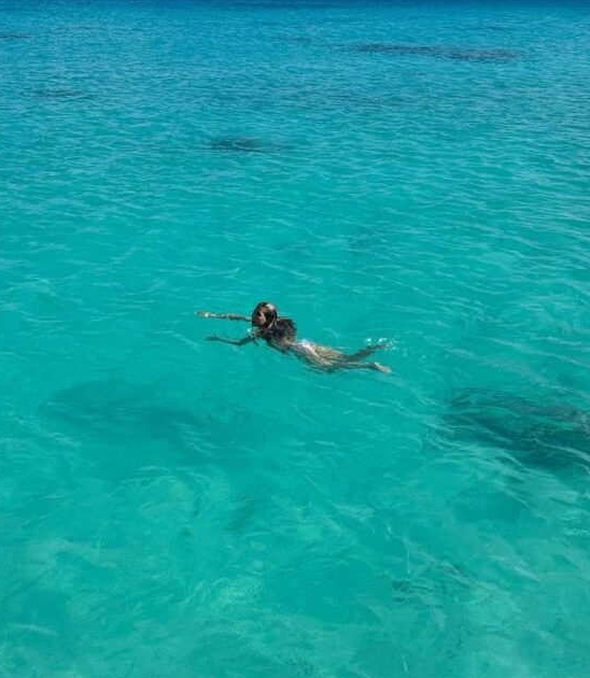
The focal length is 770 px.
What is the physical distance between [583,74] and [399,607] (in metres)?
48.7

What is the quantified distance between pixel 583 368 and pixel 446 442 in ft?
12.1

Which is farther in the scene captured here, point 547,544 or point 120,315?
point 120,315

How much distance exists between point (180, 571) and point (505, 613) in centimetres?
409

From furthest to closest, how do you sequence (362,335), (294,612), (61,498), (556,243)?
(556,243) > (362,335) > (61,498) > (294,612)

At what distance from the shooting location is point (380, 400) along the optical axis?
1365cm

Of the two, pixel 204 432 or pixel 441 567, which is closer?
pixel 441 567

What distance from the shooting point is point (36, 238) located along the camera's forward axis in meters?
20.4

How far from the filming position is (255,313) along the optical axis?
14297 mm

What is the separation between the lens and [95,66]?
50569 millimetres

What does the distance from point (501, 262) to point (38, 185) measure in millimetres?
14791

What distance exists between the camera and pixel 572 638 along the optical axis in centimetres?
920

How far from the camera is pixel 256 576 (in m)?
10.1

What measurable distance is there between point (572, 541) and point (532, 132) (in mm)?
26100

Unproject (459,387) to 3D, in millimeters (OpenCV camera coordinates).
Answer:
(2966, 877, 13965)

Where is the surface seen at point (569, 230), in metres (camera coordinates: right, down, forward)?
(7.62, -3.02, 21.28)

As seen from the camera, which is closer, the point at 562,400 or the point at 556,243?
the point at 562,400

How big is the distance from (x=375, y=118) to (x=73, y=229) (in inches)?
751

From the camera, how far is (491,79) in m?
47.9

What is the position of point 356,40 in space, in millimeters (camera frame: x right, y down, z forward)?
(5880, -28425, 71945)

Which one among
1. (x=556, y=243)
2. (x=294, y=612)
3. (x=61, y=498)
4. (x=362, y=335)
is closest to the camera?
(x=294, y=612)

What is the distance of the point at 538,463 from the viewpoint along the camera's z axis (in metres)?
12.0

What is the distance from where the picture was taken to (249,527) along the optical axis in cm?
1088
